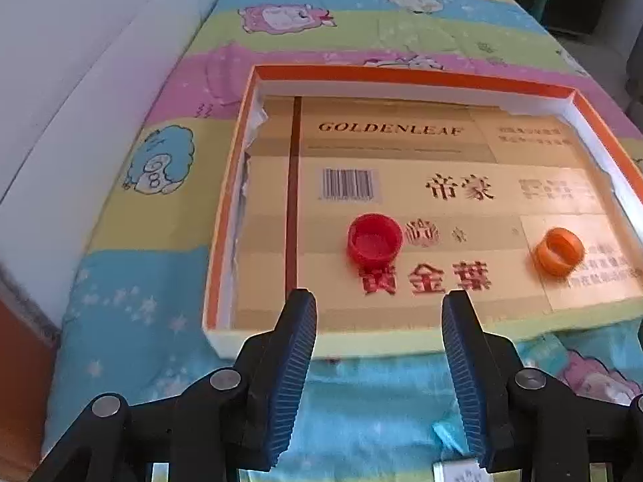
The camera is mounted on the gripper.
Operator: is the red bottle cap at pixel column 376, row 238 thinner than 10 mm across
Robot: No
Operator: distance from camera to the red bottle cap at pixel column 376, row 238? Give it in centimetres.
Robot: 24.2 cm
